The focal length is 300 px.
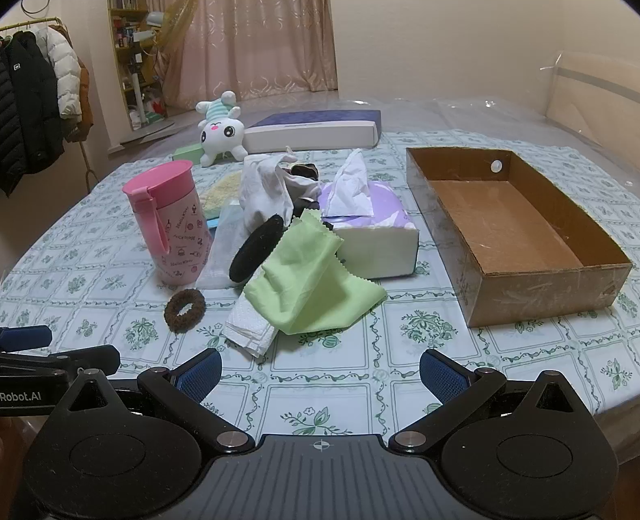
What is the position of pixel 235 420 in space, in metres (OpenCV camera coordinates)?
(-0.067, 0.126, 0.209)

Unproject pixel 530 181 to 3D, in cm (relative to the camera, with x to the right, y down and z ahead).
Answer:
(35.3, -13.8, 40.8)

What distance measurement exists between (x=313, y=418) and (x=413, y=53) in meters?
1.585

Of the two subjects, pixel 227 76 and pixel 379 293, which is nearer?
pixel 379 293

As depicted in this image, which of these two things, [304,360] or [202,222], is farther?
[202,222]

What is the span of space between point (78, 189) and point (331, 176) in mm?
1653

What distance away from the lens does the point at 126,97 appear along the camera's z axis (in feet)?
5.107

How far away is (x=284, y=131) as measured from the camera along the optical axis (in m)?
0.702

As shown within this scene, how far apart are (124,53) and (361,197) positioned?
2.144 metres

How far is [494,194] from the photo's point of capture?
0.451m

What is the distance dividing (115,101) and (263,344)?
2116mm

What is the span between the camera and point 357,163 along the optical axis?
0.343 m

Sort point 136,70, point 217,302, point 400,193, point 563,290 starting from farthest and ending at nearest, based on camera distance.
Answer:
point 136,70
point 400,193
point 217,302
point 563,290

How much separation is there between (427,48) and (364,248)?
1.450 m

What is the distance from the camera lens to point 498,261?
320 mm

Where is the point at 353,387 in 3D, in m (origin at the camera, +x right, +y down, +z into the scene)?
(0.026, 0.101, 0.224)

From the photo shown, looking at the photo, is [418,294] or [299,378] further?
[418,294]

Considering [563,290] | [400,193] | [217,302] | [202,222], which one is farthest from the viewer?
[400,193]

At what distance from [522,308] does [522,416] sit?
22.6 centimetres

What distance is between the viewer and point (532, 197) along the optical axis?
411 millimetres

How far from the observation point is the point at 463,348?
0.775 feet

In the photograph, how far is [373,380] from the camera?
0.228m

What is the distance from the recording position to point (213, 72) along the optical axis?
1.898 metres
